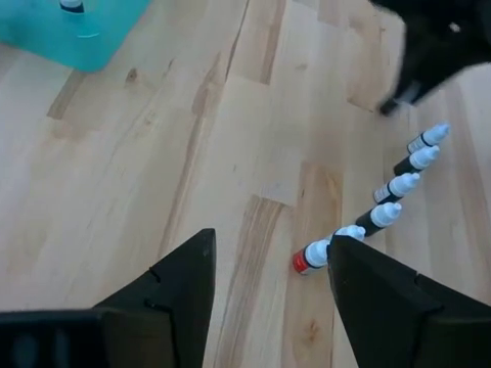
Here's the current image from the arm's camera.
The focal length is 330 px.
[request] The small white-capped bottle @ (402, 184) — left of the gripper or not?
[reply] No
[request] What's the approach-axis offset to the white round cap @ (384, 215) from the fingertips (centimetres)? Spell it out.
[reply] Fourteen centimetres
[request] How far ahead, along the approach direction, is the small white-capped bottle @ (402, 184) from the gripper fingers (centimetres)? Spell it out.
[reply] Seventeen centimetres
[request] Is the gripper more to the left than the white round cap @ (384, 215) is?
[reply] Yes
